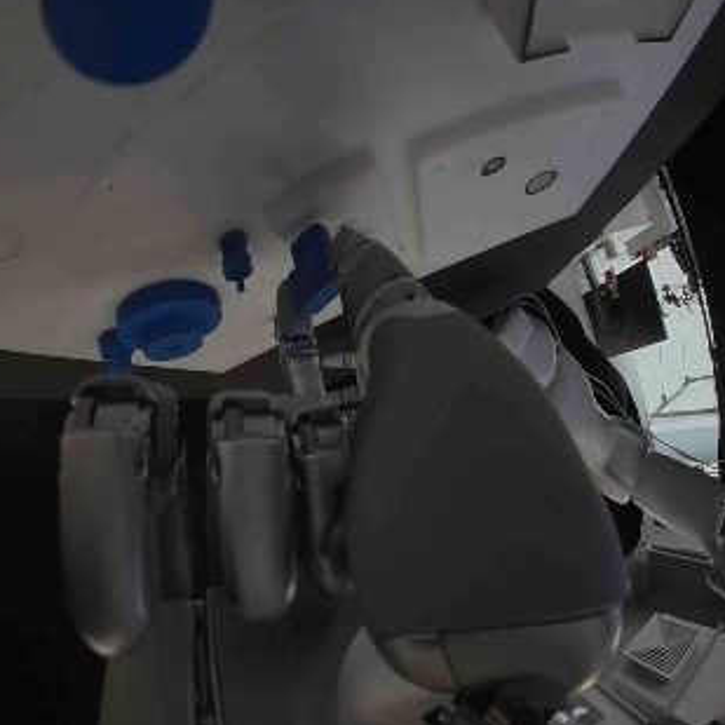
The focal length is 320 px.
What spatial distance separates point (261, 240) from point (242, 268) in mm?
19

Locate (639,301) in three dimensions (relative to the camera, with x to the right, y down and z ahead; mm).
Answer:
(1318, -234, 1146)

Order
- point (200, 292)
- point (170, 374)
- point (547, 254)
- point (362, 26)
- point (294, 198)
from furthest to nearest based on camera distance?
1. point (547, 254)
2. point (170, 374)
3. point (200, 292)
4. point (294, 198)
5. point (362, 26)

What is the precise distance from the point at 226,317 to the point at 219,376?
171mm

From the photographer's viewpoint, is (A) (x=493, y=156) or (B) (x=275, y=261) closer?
(A) (x=493, y=156)

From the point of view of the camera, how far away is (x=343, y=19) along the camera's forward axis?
2.54 inches

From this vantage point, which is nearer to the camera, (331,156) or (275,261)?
(331,156)

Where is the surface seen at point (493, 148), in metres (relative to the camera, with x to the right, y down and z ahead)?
(0.060, -0.079, 0.125)

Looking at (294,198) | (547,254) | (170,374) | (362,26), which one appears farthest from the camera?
(547,254)

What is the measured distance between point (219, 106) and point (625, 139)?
0.230 metres

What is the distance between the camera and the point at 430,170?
5.12 inches

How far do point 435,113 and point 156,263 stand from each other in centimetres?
13.2

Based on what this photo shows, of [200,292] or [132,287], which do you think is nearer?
[132,287]

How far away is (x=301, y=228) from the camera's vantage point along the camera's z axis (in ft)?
0.453

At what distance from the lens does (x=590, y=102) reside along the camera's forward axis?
10.5 cm

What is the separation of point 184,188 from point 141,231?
0.084 feet

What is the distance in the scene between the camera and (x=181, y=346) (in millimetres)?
170

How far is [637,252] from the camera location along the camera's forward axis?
1.850 metres

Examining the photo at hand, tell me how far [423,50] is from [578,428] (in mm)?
464

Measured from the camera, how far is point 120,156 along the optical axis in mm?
69

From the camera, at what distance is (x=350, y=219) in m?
0.147

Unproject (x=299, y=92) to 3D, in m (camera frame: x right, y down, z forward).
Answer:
(-0.020, -0.066, 0.082)

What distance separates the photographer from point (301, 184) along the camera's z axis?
0.120m
